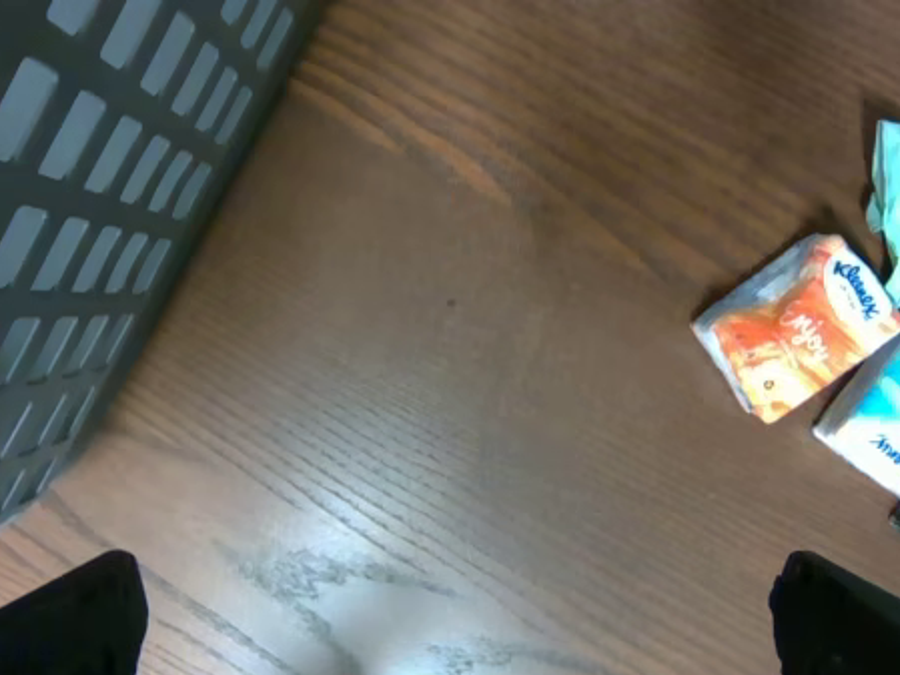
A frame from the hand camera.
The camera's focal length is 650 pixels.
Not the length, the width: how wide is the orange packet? 7.4 cm
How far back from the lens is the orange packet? 27.2 cm
